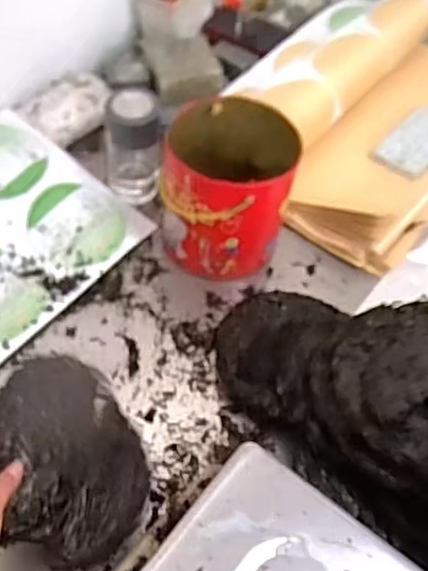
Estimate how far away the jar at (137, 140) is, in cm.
89.5
